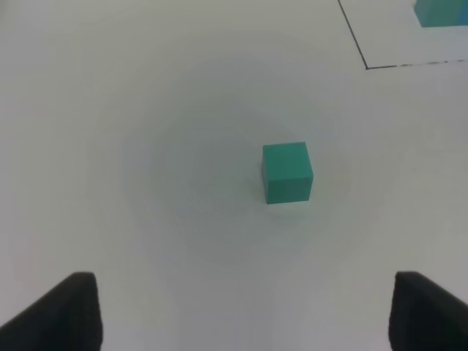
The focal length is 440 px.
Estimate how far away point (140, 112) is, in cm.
49.5
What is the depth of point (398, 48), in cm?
54.8
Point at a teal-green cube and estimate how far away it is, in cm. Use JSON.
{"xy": [287, 172], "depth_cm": 39.4}
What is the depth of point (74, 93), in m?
0.514
